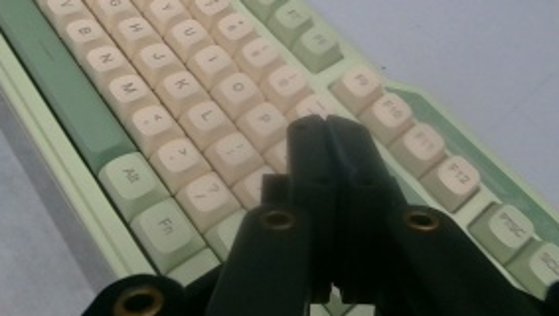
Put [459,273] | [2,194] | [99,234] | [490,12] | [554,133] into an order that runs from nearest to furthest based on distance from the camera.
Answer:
[459,273], [99,234], [2,194], [554,133], [490,12]

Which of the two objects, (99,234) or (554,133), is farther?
(554,133)

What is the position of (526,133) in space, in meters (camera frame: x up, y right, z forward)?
(0.014, 0.143, 0.244)

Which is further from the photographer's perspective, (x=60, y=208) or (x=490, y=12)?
(x=490, y=12)

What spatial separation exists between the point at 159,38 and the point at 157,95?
30 millimetres

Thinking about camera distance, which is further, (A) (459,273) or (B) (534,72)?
(B) (534,72)

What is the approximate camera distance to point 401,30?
0.271 meters

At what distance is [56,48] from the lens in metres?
0.180

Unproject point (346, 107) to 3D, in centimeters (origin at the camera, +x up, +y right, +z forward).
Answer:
(2.2, 3.0, 18.9)

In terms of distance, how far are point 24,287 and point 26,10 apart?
0.385 feet

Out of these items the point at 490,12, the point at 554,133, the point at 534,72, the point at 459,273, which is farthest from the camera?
the point at 490,12

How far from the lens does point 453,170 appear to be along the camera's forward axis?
0.557 feet

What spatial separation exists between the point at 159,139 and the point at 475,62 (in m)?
0.206

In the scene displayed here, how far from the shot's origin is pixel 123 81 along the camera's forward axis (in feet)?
0.574

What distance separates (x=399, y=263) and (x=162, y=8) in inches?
6.80

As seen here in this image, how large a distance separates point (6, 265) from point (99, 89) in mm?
75

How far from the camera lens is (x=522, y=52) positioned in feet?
0.925

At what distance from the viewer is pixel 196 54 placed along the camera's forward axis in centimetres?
19.2

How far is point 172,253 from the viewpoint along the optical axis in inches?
5.69

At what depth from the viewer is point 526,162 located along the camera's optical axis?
0.762 ft

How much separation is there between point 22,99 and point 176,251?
93 mm

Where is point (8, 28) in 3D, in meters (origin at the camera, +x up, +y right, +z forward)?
(0.055, -0.116, 0.182)

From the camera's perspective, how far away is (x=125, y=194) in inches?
5.97
